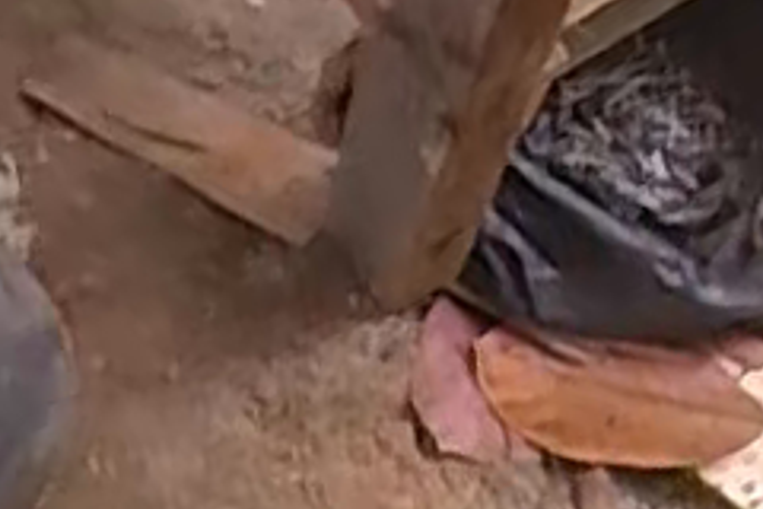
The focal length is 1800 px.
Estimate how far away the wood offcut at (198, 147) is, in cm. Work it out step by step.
Edges: (29, 76), (324, 222)
True span ~ 14.7 cm
Span in pixels = sqrt((324 - 29)**2 + (222 - 76)**2) = 329 px
Distance = focal length * true span / span in pixels = 1800 * 14.7 / 329 = 80.4 cm
